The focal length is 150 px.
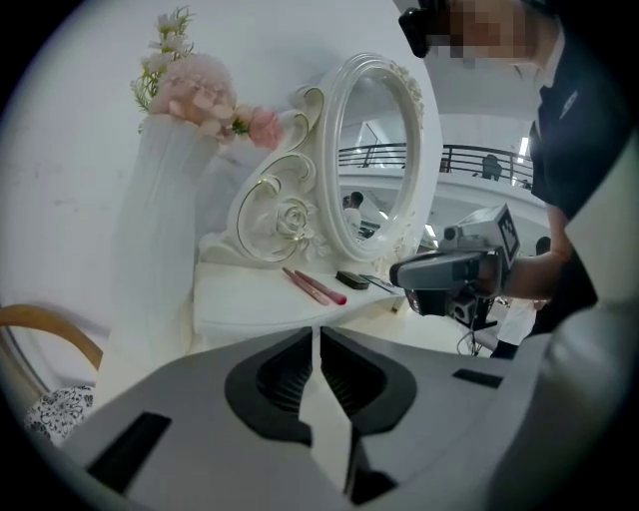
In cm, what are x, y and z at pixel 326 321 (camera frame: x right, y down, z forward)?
(1.1, 8.4, 17.9)

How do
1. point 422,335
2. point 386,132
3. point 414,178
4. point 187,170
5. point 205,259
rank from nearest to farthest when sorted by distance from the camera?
point 187,170
point 205,259
point 422,335
point 414,178
point 386,132

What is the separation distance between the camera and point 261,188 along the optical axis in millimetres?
196

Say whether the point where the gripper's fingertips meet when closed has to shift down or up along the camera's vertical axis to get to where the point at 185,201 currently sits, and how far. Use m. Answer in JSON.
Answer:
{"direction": "up", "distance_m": 0.100}

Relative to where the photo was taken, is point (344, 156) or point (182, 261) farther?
point (344, 156)

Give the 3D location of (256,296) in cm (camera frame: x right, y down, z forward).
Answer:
(-7.2, 4.9, 16.4)

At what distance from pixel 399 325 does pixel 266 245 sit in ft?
1.501

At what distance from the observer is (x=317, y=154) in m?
0.229

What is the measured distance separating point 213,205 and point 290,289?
0.186 meters

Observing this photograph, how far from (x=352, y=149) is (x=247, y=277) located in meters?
5.208

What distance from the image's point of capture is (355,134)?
3832 millimetres

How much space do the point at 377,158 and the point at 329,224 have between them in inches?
188.51

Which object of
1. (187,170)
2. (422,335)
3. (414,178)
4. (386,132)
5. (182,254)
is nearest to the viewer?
(187,170)

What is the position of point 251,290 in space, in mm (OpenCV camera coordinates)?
(-82, 44, 173)

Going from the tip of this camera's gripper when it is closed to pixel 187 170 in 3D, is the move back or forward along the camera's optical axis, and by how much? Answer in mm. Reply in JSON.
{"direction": "back", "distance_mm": 19}

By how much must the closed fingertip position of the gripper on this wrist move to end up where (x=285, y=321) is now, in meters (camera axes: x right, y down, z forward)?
(-0.040, 0.012, 0.028)

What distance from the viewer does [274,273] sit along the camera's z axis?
24.6 centimetres

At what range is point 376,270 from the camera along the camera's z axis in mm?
554

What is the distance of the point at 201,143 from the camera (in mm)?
85

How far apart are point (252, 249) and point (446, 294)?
0.291 meters

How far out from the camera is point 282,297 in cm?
18.3

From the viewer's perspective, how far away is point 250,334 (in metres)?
0.114

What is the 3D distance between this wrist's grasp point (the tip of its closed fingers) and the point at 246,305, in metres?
0.087

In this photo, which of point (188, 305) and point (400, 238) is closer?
point (188, 305)

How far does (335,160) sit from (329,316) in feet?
0.860

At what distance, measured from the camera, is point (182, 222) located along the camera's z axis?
105 millimetres

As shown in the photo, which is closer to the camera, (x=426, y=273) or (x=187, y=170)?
(x=187, y=170)
